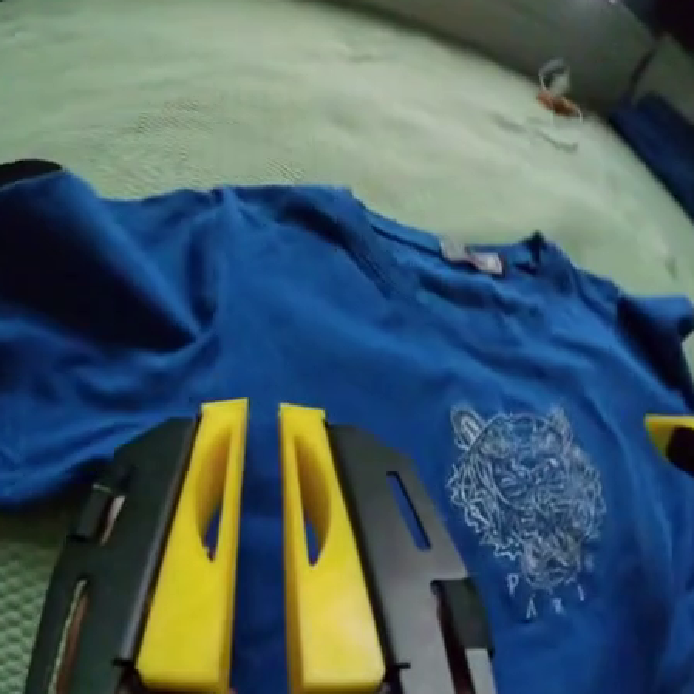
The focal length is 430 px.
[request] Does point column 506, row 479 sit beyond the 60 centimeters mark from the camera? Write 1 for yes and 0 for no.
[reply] 0
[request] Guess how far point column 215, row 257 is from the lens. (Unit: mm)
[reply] 281 millimeters
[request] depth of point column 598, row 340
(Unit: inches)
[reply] 16.7 inches
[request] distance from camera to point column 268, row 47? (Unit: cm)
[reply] 61.2 centimeters
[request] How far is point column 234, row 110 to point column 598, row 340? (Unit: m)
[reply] 0.446 meters
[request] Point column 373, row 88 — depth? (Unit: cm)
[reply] 61.9 centimeters
